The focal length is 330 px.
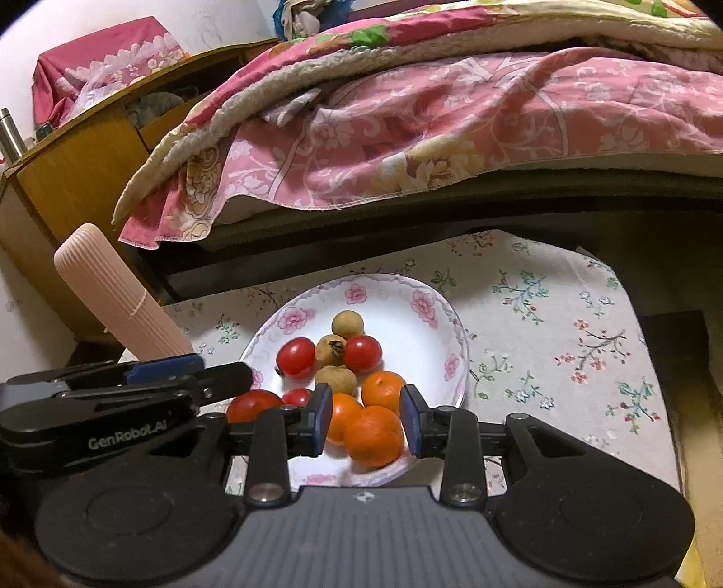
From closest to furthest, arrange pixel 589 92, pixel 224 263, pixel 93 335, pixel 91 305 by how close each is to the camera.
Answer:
pixel 589 92, pixel 91 305, pixel 224 263, pixel 93 335

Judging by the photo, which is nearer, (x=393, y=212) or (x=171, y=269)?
(x=393, y=212)

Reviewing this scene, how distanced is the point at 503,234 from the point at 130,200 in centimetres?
40.1

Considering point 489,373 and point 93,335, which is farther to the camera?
point 93,335

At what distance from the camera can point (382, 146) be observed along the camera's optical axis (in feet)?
0.772

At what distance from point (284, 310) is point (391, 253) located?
105 millimetres

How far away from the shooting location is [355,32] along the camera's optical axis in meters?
0.205

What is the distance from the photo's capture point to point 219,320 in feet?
1.197

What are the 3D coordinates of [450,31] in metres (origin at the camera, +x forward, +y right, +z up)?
(0.196, 0.070, 0.230)

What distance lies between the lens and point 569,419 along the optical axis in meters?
0.176

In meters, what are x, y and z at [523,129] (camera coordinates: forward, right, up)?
(0.198, 0.114, 0.134)

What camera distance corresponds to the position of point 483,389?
21.4 cm

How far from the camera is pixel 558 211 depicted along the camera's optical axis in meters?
0.231

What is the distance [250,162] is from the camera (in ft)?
0.813

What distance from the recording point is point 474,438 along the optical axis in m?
0.078

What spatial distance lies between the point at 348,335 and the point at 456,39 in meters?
0.262

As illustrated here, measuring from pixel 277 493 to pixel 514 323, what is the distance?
224mm

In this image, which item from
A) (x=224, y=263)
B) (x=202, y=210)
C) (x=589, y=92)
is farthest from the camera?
(x=224, y=263)

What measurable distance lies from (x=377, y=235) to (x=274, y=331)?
120 millimetres

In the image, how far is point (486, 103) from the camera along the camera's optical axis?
0.627 ft

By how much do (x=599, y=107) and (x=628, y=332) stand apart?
169mm

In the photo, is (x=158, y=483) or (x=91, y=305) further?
(x=91, y=305)

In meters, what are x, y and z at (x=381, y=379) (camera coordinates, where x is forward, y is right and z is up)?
(0.211, 0.011, -0.041)
